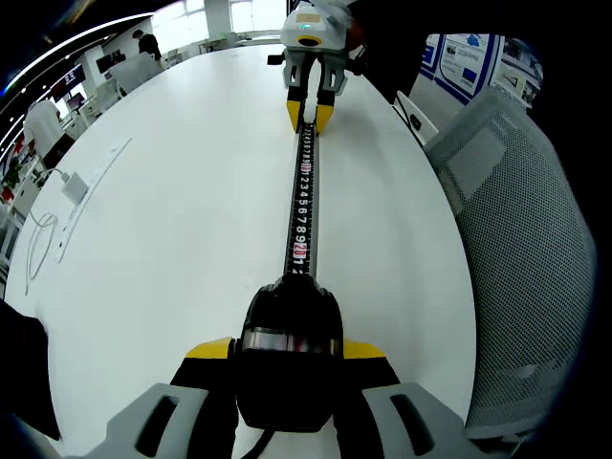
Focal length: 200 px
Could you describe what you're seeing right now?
I see a black measuring tape stretched over a white table between two grippers with yellow parts, with a grey mesh chair on the right and an office in the background.

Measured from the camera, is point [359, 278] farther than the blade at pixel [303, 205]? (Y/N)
N

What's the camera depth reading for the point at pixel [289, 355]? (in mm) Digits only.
70

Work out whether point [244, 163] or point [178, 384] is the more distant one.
point [244, 163]

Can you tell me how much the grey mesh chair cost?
I can't tell what the chair cost from a photo.

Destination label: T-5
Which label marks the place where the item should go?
T-5

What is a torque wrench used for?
It is used to tighten bolts or nuts to a specific torque.

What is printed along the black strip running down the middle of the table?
White numbers and tick marks

